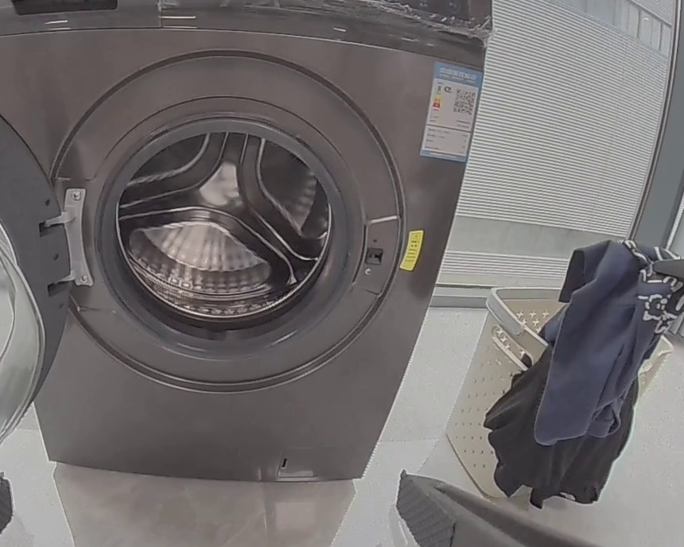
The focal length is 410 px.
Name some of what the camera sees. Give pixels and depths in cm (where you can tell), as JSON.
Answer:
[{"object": "machine", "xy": [227, 223], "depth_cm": 78.4}, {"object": "basket", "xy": [512, 335], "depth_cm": 75.5}, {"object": "hanging clothes", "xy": [585, 373]}]

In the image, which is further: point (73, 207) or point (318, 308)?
point (318, 308)

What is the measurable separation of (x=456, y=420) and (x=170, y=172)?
79.2cm

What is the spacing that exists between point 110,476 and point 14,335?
1.538 ft

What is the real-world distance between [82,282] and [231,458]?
0.398 m

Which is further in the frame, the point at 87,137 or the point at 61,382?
the point at 61,382

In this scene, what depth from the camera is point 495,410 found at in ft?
2.339

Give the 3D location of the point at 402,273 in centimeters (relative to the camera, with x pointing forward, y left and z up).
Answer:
(57.6, -8.2, 0.0)

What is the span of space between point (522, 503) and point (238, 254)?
78.5 centimetres

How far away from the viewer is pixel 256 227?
801mm

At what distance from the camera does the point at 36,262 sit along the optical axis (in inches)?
14.22

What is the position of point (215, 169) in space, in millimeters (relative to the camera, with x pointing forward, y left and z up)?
(729, 228, 196)

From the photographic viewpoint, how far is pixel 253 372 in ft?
1.936

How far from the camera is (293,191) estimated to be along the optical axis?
80.1 cm

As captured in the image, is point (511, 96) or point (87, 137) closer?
point (87, 137)

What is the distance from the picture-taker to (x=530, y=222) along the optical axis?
1646mm

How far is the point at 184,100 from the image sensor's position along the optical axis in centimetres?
41.5

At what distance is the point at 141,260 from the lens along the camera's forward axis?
0.741 m
